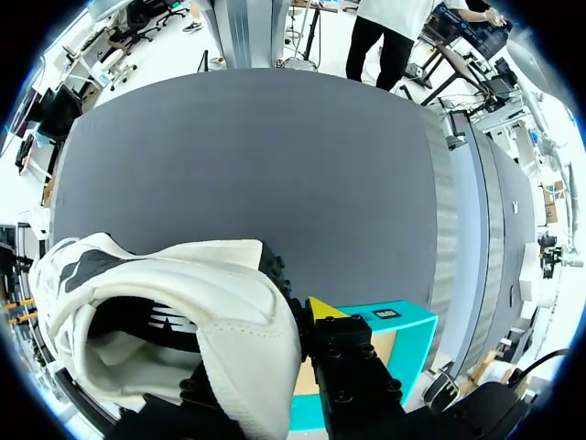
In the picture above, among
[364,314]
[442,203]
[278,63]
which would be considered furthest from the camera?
[278,63]

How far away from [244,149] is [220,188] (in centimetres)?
10.7

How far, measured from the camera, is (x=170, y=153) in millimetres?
404

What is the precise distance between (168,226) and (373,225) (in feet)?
1.601

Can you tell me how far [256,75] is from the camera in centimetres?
44.1

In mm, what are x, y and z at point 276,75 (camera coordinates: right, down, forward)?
(-42, -439, 446)

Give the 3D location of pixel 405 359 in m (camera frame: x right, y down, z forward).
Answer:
(0.300, 0.356, 0.350)

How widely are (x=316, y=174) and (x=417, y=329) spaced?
0.453m

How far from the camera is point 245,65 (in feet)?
2.139

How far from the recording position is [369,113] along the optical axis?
463mm

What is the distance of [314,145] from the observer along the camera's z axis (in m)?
0.438

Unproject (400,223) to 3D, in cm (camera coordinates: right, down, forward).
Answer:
(28.4, -0.4, 44.5)

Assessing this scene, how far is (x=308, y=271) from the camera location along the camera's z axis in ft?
1.362

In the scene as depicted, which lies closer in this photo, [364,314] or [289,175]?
[364,314]

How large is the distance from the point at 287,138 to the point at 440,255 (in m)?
0.554

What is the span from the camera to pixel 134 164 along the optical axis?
0.391 m

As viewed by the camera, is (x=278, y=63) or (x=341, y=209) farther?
(x=278, y=63)

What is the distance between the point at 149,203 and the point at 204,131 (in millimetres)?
229

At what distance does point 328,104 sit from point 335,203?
11.23 inches

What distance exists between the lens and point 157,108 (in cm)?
40.7

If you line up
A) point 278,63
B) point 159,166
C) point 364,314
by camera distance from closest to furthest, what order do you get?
point 364,314 → point 159,166 → point 278,63

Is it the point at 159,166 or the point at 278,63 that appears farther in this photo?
the point at 278,63

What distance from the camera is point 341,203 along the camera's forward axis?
433mm
